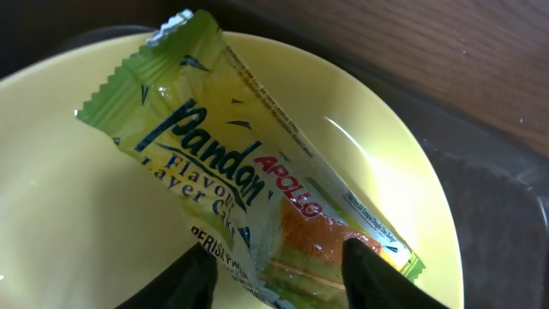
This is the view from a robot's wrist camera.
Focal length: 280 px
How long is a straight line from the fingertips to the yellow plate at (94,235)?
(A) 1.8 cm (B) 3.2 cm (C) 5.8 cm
C
